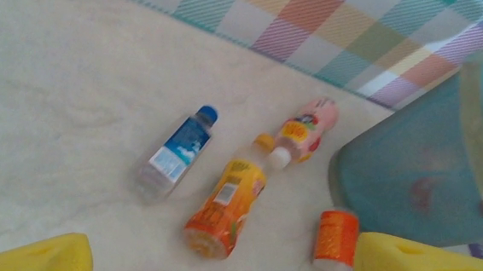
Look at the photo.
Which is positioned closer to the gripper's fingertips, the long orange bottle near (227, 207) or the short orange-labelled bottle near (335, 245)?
the long orange bottle
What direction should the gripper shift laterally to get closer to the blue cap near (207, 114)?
left
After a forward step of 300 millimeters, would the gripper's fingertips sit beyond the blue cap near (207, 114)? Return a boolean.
false
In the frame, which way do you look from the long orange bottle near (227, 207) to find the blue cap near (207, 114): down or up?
up
